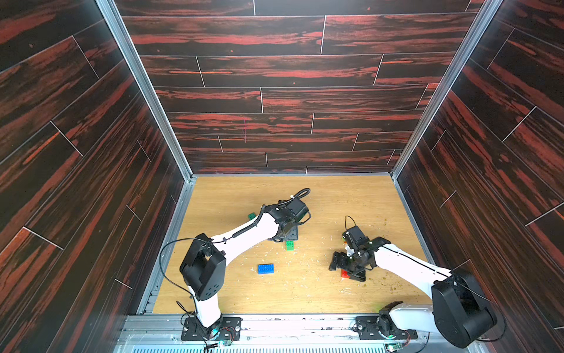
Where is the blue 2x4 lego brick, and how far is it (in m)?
(267, 269), 0.869 m
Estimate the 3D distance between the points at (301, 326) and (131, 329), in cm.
60.2
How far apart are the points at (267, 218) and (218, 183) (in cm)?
71.0
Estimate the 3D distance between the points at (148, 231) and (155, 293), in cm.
25.0
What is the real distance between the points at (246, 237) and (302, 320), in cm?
47.0
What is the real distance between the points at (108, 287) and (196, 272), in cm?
43.8
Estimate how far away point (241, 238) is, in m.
0.511
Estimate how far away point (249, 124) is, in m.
0.985
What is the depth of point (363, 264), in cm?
70.8
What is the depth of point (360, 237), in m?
0.713
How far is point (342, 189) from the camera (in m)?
1.163
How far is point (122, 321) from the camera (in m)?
0.753
